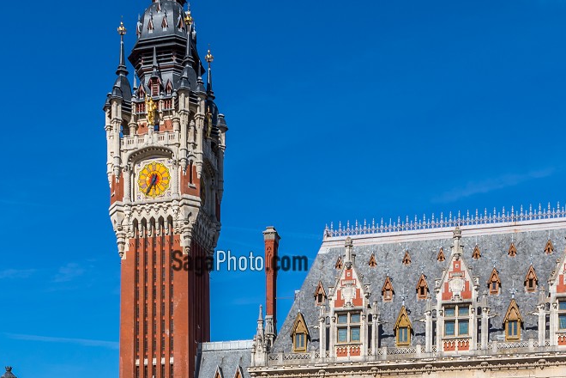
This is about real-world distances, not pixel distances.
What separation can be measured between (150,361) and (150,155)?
54.1 feet

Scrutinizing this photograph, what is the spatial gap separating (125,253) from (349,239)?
19.1 m

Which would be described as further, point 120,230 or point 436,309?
point 120,230

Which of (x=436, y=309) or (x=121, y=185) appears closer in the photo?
(x=436, y=309)

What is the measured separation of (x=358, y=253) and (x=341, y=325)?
586cm

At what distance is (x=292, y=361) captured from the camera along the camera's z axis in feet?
217

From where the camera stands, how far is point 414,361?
63.4 m

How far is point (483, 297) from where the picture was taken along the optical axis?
64.3m

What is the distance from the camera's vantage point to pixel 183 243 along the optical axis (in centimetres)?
7644

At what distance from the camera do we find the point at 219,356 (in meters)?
76.4

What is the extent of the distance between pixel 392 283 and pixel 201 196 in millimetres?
18928

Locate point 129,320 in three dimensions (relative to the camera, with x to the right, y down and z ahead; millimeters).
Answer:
(-12103, 10347, 76284)

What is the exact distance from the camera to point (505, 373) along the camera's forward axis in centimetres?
6180

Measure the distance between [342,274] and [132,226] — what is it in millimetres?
19517

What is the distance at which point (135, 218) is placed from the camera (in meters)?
77.9

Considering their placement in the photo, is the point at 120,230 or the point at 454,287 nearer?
the point at 454,287

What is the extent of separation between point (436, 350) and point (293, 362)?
31.8ft

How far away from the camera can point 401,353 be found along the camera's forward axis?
6422 cm

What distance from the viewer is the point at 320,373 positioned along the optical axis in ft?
215

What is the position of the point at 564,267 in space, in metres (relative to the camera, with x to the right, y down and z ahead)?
(17.79, 5.01, 62.81)

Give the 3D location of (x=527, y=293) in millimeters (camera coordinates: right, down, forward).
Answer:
(15768, 6761, 63814)
